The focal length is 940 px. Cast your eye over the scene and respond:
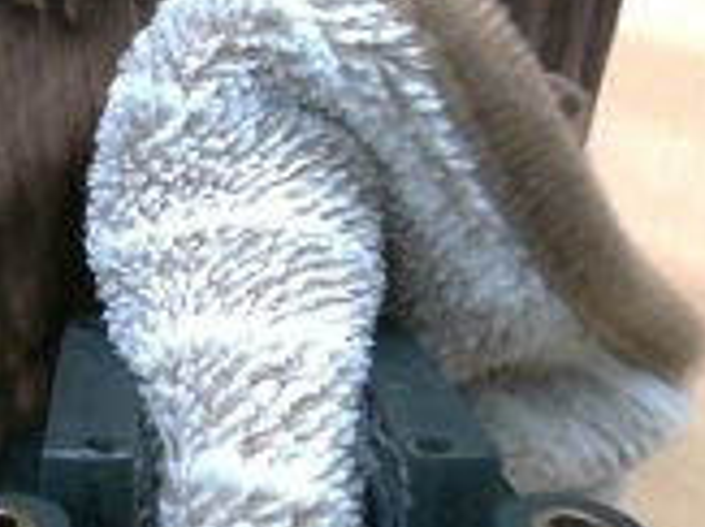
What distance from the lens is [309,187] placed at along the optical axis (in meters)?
0.089

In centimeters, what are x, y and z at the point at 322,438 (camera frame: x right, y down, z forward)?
(-0.3, 1.5, 8.3)

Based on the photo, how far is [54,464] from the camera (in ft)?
0.236

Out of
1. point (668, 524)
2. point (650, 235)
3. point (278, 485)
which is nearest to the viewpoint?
point (278, 485)

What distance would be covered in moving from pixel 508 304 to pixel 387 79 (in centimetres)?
2.7

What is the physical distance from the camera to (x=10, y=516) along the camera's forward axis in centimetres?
6.8

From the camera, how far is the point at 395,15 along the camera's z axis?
8.8 cm

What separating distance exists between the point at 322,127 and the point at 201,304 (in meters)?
0.020

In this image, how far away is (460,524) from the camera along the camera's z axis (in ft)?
0.257

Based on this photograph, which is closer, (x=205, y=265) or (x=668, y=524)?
(x=205, y=265)

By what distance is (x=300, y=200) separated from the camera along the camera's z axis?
0.291 feet

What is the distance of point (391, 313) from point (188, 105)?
0.105 feet

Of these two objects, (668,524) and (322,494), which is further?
(668,524)

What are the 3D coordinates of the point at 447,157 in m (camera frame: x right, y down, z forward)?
(0.008, -0.010, 0.092)

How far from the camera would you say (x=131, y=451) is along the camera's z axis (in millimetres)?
74

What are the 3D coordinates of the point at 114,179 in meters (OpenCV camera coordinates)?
(-0.023, -0.008, 0.090)

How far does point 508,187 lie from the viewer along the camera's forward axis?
0.312 feet

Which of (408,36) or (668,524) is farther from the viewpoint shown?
(668,524)

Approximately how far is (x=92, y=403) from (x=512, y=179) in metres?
0.045

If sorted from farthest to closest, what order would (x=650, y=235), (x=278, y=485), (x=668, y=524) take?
(x=650, y=235), (x=668, y=524), (x=278, y=485)

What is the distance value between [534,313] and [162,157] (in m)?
0.041

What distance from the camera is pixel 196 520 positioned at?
0.078 metres
